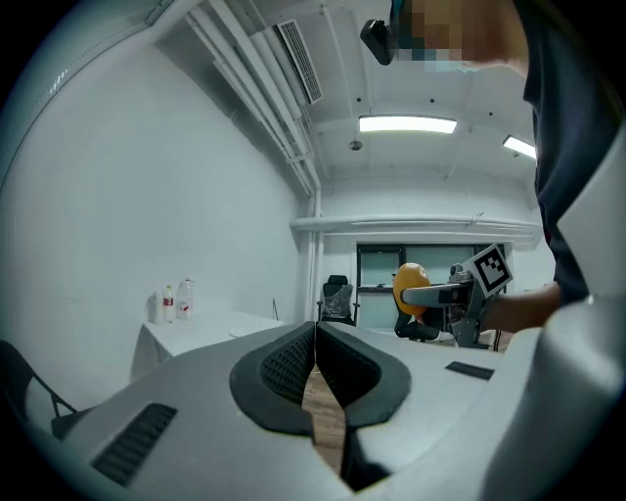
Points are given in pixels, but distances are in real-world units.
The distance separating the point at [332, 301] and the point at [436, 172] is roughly 337.3cm.
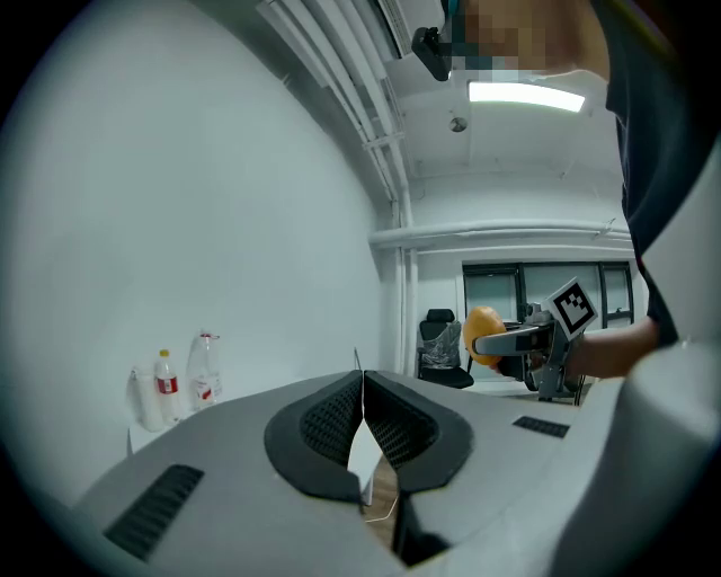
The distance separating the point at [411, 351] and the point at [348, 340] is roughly 94.0cm.
